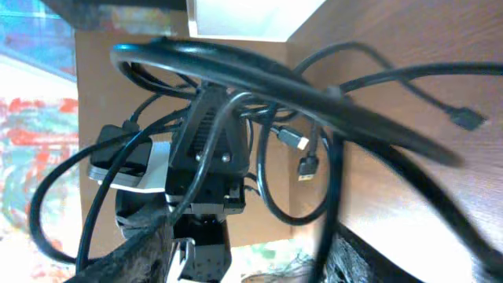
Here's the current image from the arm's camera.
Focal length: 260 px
The width of the plug at pixel [464, 116] is 2.6 cm.
